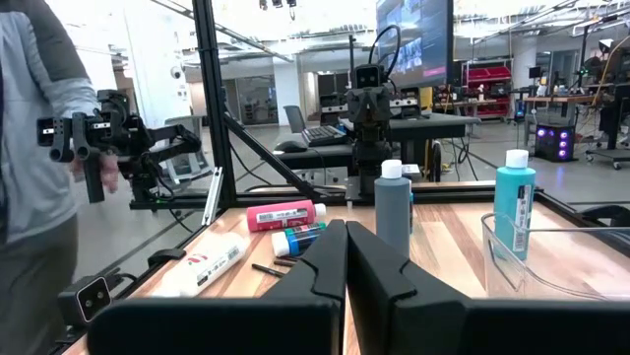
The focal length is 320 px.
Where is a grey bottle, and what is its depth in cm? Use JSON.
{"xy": [390, 183], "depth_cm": 44.3}
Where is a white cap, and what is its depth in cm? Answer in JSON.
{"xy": [517, 156], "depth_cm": 45.7}
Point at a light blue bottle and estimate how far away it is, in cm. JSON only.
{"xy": [515, 176], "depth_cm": 45.0}
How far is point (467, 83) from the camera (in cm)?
510.4
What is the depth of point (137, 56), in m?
3.707
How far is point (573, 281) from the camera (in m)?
0.422
